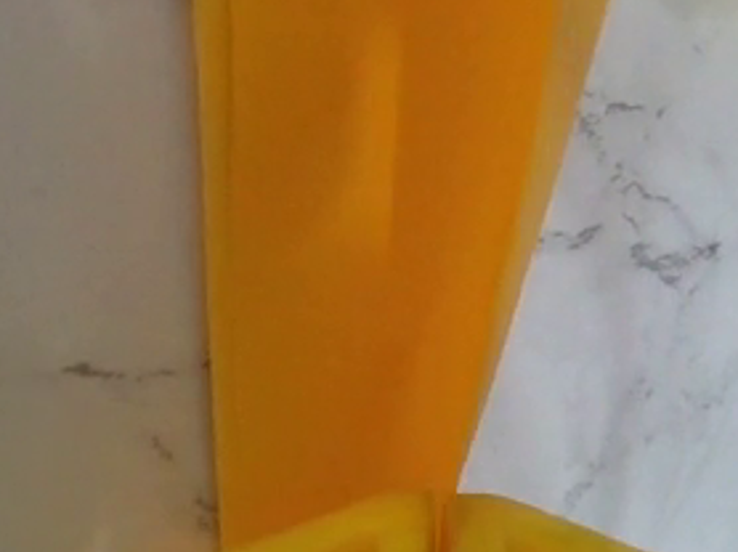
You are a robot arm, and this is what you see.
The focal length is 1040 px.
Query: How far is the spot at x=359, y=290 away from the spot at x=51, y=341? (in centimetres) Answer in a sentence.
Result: The straight-line distance between the spot at x=359, y=290 and the spot at x=51, y=341 is 2.8 cm.
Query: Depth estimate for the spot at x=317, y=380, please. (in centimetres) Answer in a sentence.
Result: The depth at the spot at x=317, y=380 is 9.0 cm.
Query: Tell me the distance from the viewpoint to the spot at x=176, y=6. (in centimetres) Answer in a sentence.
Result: The depth of the spot at x=176, y=6 is 7.6 cm.
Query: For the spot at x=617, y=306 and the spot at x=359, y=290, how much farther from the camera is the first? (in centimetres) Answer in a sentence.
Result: Compared with the spot at x=359, y=290, the spot at x=617, y=306 is farther from the lens by 4.4 cm.
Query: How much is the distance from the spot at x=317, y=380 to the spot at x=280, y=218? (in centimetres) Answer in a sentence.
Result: Measured in 3D, the distance from the spot at x=317, y=380 to the spot at x=280, y=218 is 1.5 cm.
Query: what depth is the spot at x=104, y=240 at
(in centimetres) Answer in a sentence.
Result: From where the picture was taken, the spot at x=104, y=240 is about 7.4 cm away.
